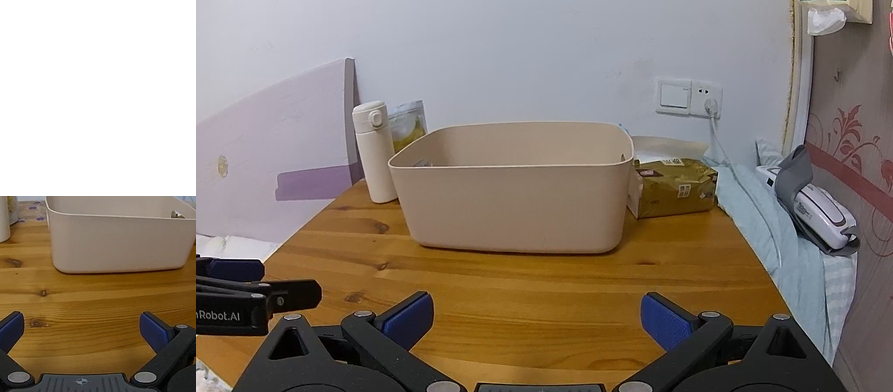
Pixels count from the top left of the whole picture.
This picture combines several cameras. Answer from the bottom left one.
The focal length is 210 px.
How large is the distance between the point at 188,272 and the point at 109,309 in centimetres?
20.9

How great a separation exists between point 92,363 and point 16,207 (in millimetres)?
474

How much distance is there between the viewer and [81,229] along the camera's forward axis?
30.8 cm

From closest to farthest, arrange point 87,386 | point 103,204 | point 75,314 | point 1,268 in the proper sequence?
point 87,386 → point 75,314 → point 1,268 → point 103,204

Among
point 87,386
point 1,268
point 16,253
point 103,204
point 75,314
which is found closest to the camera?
point 87,386

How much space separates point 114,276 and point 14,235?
0.27 m

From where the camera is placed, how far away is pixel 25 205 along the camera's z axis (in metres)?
0.64

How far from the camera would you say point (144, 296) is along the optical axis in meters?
0.36

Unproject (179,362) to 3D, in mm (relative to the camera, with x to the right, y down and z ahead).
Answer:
(33, 28, 79)

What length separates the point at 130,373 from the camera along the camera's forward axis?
24.6cm

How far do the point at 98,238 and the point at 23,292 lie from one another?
0.484ft

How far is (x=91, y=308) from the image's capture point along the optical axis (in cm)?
32.3

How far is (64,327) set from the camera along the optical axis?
29.1 centimetres

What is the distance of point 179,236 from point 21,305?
0.29 m

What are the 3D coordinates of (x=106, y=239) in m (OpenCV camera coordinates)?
(0.014, -0.084, 0.328)

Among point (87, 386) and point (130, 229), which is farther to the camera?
point (130, 229)

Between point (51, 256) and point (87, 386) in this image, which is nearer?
point (87, 386)

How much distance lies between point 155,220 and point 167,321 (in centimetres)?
15.8

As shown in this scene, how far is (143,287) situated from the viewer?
1.230 ft

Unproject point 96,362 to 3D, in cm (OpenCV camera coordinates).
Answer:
(-0.1, 8.4, 25.4)

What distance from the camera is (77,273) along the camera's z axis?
0.38m

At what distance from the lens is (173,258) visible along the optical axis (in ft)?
1.28

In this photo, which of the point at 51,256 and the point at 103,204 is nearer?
the point at 51,256
